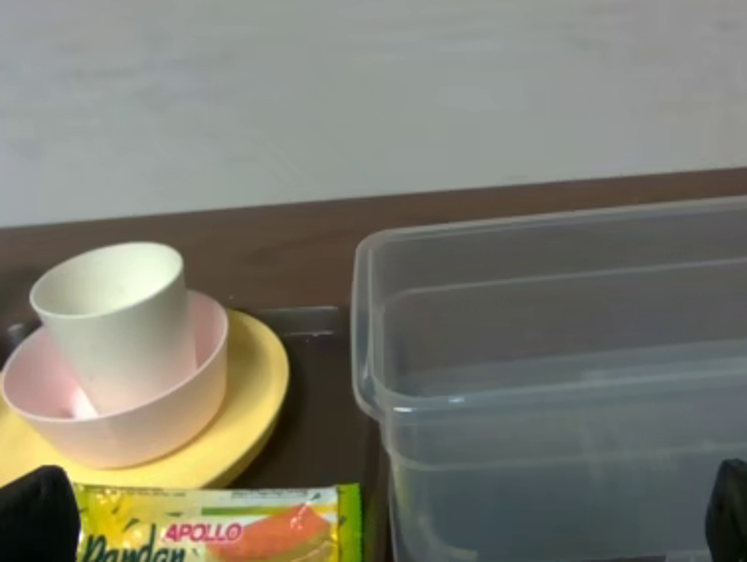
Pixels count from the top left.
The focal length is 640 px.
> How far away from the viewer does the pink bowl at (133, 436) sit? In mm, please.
About 313 millimeters
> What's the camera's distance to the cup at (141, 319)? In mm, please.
About 301 millimeters
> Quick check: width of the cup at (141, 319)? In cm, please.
About 6.8 centimeters
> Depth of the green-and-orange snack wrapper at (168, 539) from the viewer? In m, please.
About 0.269 meters
